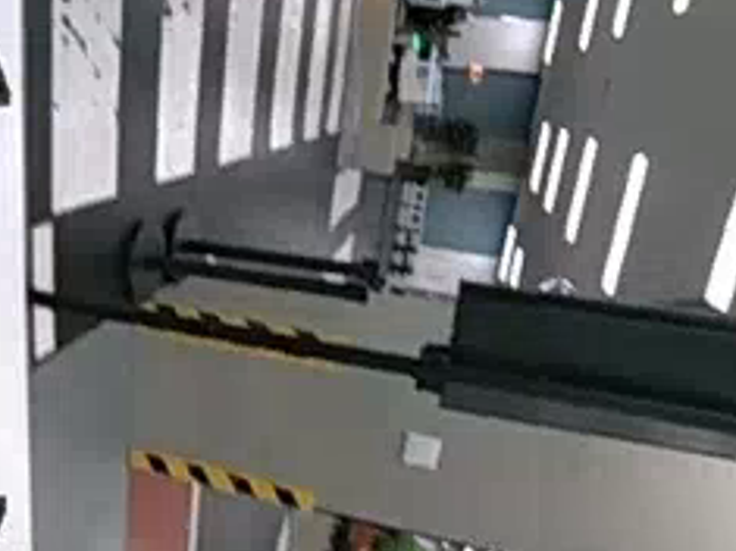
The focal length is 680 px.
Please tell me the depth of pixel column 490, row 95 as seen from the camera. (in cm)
1116.0 centimeters
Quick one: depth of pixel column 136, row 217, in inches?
96.6 inches
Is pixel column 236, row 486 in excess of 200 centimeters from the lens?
yes
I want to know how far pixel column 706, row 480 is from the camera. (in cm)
240.1 centimeters
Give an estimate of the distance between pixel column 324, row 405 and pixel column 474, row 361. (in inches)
39.3 inches
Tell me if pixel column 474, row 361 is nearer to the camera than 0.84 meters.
no
